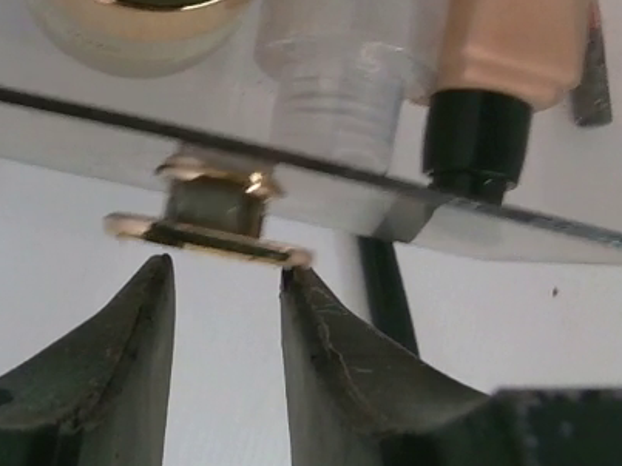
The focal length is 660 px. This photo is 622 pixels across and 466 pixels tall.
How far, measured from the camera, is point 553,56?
0.152 m

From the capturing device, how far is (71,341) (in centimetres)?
9.4

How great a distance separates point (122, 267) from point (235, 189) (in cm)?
11.3

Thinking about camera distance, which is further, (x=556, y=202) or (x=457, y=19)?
(x=556, y=202)

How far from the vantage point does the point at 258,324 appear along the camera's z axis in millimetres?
238

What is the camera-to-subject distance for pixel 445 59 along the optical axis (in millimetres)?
145

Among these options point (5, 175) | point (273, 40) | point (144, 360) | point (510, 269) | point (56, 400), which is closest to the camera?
point (56, 400)

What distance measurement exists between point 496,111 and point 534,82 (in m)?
0.012

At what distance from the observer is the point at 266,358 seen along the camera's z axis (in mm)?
238

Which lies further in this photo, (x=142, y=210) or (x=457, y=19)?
(x=142, y=210)

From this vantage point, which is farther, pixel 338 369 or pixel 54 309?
pixel 54 309

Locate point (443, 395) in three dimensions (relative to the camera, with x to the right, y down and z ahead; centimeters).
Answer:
(1.5, 1.8, 7.8)

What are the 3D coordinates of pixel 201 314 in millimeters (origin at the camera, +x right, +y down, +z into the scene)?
(-39, 28, 232)

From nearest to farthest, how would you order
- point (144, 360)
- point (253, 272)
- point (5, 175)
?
1. point (144, 360)
2. point (5, 175)
3. point (253, 272)

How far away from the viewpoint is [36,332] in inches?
8.42

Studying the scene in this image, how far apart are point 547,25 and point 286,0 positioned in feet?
0.200

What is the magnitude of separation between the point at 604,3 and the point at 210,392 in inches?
9.16

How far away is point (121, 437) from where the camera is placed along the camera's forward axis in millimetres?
75

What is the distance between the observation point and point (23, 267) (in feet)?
0.701

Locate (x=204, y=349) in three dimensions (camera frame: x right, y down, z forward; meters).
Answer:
(-0.038, 0.041, 0.231)

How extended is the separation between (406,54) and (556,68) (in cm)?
3.9

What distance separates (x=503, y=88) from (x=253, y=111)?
0.107m

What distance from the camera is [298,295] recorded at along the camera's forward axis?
120mm
